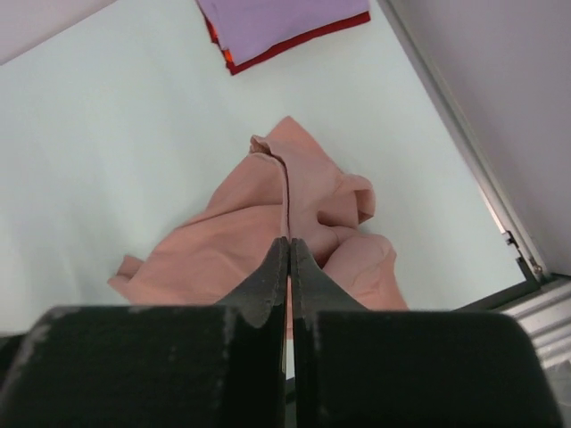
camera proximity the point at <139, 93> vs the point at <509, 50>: point at <509, 50>
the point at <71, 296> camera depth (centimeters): 58.4
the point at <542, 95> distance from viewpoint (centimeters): 35.8
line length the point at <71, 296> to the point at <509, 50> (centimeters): 73.4
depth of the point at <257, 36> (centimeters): 55.5
